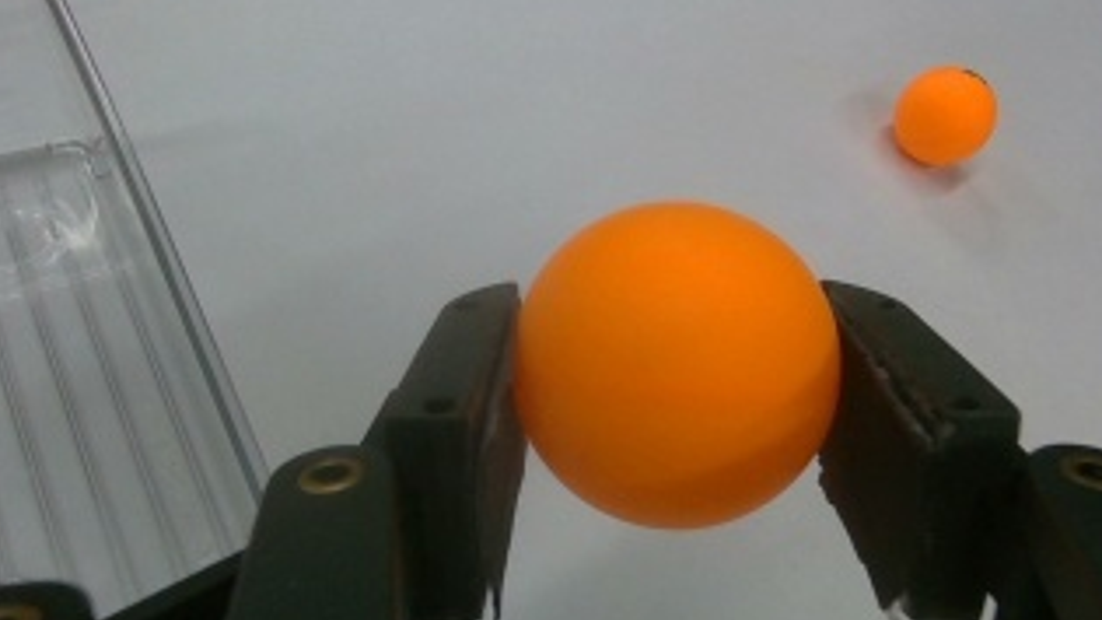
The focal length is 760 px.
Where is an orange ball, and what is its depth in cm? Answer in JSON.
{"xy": [680, 352], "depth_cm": 6.8}
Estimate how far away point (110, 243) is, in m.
0.210
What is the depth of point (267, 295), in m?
0.215
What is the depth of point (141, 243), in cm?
21.3
